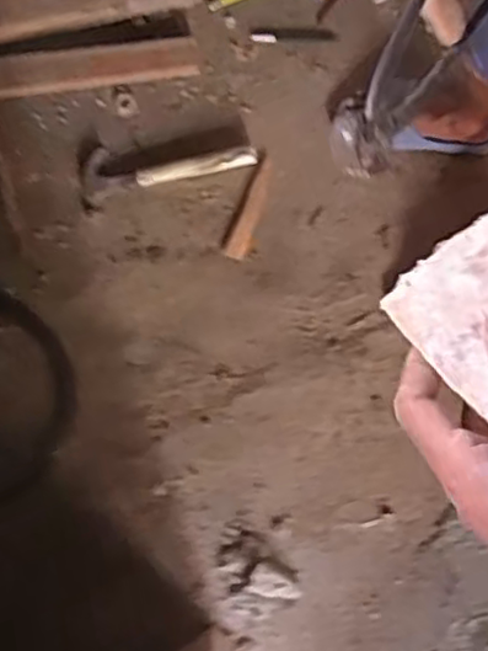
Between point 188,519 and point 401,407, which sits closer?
point 401,407

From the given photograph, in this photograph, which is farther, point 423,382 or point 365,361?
point 365,361

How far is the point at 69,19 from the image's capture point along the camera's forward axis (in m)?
1.298

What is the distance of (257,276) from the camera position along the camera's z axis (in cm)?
130.5

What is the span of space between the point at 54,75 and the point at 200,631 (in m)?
0.902

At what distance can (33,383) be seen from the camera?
1312 mm

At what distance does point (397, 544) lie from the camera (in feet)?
4.179

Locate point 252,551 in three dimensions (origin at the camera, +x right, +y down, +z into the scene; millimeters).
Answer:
(13, 337, 1272)

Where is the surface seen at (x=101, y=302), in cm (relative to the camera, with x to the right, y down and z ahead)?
(-23.5, -4.1, 131.5)

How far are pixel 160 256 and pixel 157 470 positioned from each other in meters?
0.337

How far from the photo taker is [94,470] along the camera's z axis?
4.249 feet

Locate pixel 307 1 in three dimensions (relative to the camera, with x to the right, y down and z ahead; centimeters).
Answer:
(11.1, -55.9, 131.0)

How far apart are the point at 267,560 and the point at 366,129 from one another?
40.44 inches

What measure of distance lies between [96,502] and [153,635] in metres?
0.212

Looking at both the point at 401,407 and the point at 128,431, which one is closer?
the point at 401,407

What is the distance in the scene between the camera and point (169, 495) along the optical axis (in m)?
1.285

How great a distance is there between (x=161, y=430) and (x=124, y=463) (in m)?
0.076

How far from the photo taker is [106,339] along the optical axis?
131.3 cm

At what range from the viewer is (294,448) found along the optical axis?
1284 mm

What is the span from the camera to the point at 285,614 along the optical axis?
1.267 metres

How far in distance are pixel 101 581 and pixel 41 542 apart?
4.34 inches
